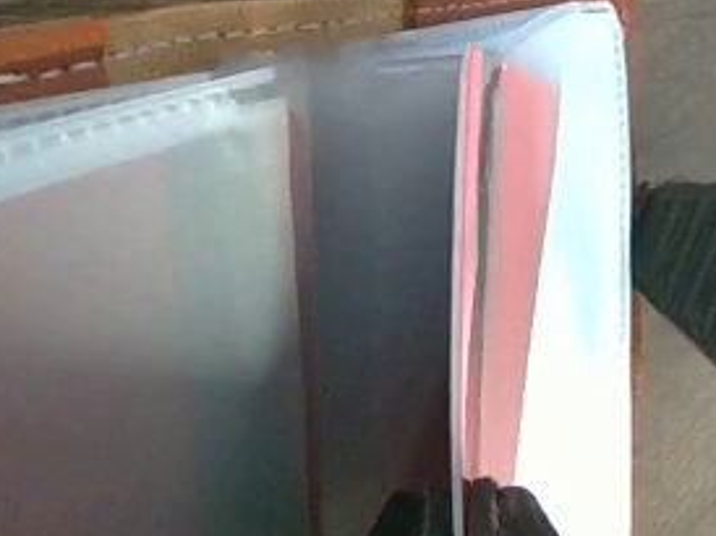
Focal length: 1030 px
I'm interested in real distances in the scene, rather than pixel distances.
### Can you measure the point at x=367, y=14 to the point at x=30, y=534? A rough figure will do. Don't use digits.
two inches

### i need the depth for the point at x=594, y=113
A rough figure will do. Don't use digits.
six inches

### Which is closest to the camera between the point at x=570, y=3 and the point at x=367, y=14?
the point at x=367, y=14

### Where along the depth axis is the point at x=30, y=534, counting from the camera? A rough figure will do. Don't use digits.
three inches

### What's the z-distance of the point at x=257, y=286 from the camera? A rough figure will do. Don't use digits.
four inches

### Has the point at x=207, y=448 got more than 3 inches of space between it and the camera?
yep

